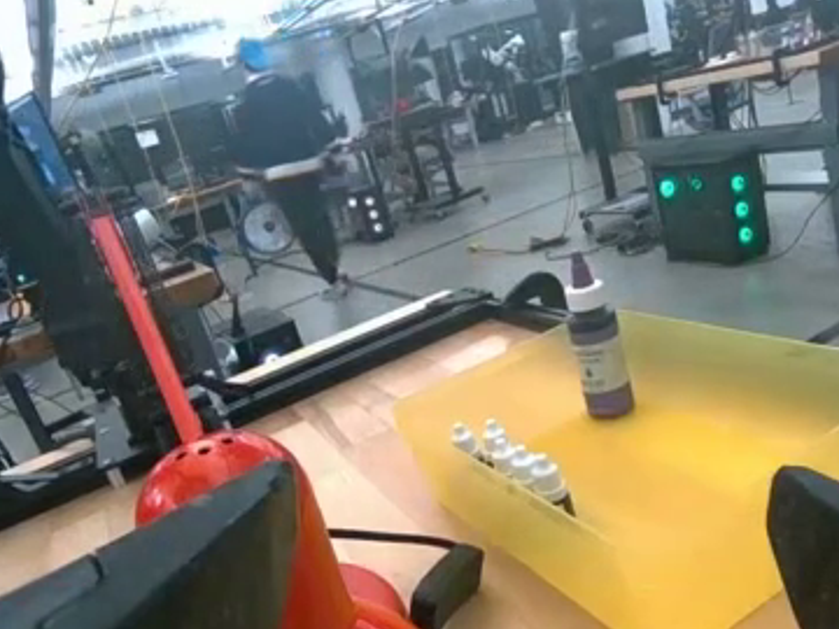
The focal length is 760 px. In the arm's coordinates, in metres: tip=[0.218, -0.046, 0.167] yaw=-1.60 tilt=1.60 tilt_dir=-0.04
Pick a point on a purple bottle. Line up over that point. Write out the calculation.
Purple bottle: at (597, 338)
Going straight down, the gripper lands: below the picture
Error right in the picture ≈ 0.050 m
Error up in the picture ≈ 0.406 m
Picture right, in the arm's axes = (cos(yaw), sin(yaw)) = (cos(-1.60), sin(-1.60)) = (-0.029, -1.000)
Picture up, in the arm's axes = (-sin(yaw), cos(yaw)) = (1.000, -0.029)
Move = error right × picture right + error up × picture up = 0.050 × (-0.029, -1.000) + 0.406 × (1.000, -0.029) = (0.405, -0.062) m
New position = tip + move = (0.218, -0.046) + (0.405, -0.062) = (0.623, -0.108) m
Distance to move = √(0.405² + (-0.062)²) = 0.410 m
Lined up before moving (within 0.02 m)? 0.410 ≥ 0.02, so no
